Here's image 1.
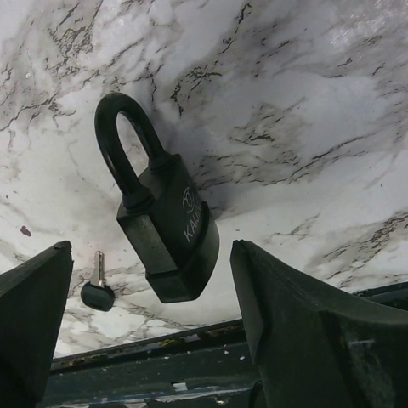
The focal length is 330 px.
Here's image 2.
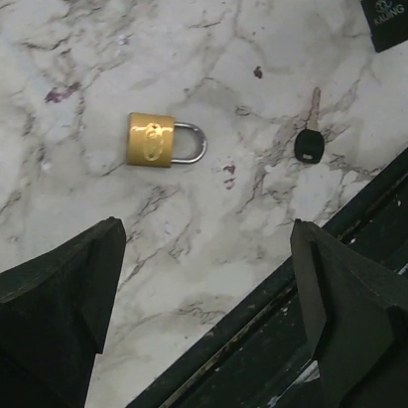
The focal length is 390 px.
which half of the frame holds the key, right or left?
Right

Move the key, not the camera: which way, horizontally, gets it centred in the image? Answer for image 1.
Right

